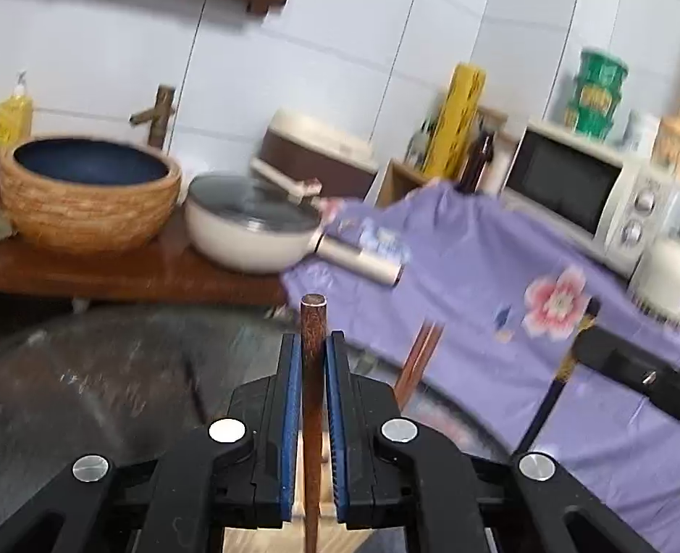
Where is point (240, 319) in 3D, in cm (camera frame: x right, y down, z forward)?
(-16.7, 7.4, 73.6)

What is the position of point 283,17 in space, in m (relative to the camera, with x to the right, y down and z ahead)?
(-0.143, -0.674, 1.013)

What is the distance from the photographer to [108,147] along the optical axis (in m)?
0.894

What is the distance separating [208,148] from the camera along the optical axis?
1.112 m

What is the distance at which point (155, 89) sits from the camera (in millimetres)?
964

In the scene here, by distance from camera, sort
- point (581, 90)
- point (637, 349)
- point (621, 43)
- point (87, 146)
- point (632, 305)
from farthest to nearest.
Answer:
point (621, 43)
point (581, 90)
point (87, 146)
point (632, 305)
point (637, 349)

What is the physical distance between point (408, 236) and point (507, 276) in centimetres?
26.2

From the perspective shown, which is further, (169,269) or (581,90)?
(581,90)

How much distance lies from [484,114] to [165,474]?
1.313 m

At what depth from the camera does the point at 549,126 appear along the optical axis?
3.299 feet

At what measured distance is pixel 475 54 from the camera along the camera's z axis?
131.5 cm

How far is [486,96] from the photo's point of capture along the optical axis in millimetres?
1284

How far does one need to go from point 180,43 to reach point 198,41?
0.047 m

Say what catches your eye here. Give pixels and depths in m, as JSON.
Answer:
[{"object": "microwave", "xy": [578, 185], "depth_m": 0.946}, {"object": "woven basin", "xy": [90, 200], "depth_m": 0.634}, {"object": "white pot", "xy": [245, 229], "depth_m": 0.786}, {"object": "brown wooden chopstick", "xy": [313, 396], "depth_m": 0.122}, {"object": "purple floral cloth", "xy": [498, 294], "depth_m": 0.975}, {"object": "pale wooden box", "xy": [274, 548], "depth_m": 0.297}]

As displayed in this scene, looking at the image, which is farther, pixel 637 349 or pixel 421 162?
pixel 421 162

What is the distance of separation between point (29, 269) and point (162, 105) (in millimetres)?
502

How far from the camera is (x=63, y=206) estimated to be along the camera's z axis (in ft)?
2.028

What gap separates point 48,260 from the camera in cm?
65.8
